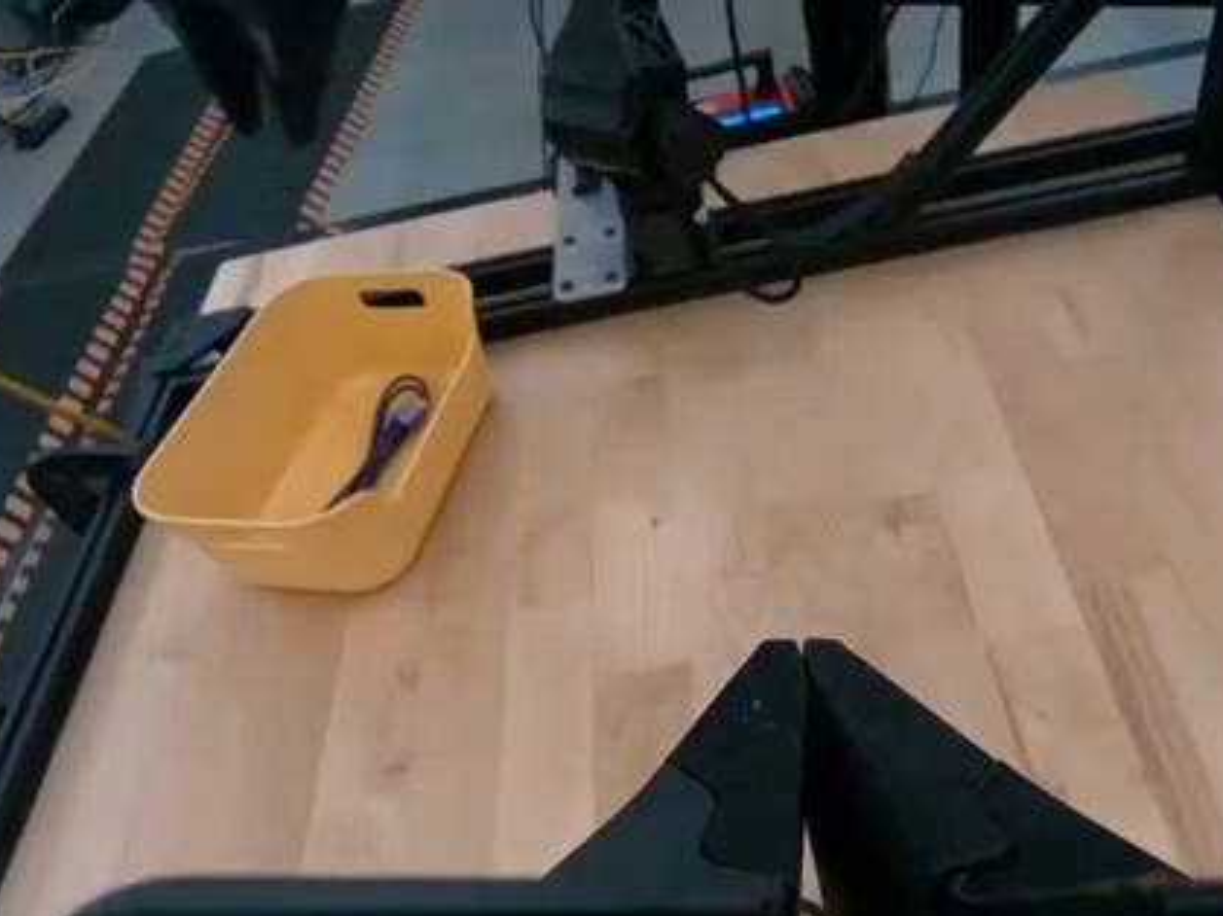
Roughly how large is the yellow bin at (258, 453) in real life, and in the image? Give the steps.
Actual span: about 21.3 cm
Opposite edges: (239, 576), (429, 272)
Span in the image = sqrt((429 - 239)^2 + (576 - 272)^2) = 358 px
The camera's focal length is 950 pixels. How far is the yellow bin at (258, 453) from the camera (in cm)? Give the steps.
Depth = focal length * actual span / span in the image = 950 * 21.3 / 358 = 56.5 cm
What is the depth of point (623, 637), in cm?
47.5
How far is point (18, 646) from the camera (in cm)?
169.5
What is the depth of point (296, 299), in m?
0.594
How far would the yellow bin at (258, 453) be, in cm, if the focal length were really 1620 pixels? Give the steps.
Depth = focal length * actual span / span in the image = 1620 * 21.3 / 358 = 96.4 cm
